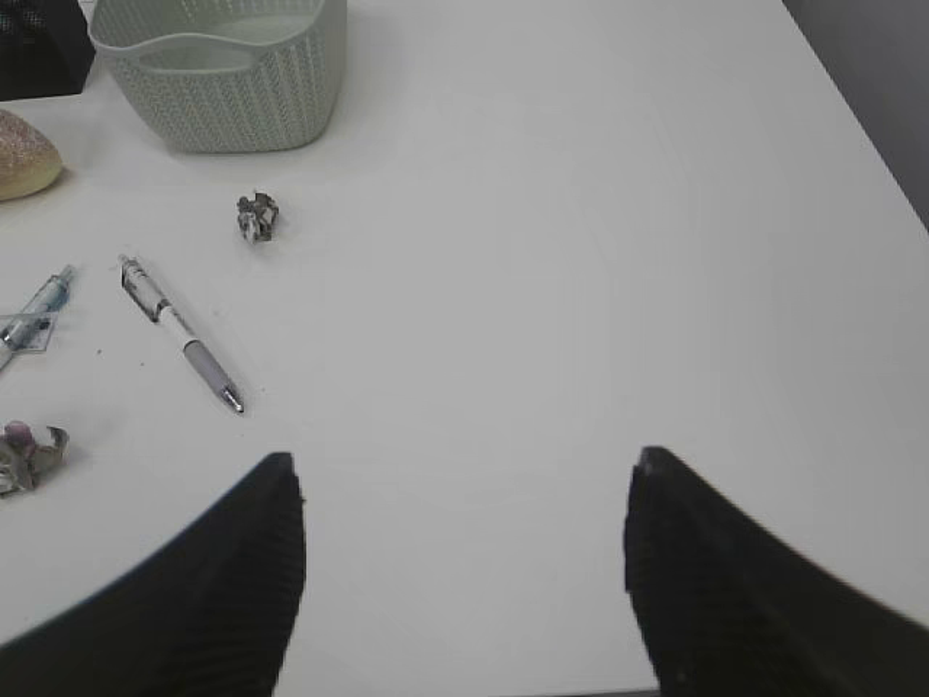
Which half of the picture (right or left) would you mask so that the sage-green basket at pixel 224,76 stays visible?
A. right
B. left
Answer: A. right
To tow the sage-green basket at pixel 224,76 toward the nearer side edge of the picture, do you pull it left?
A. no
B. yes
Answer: B. yes
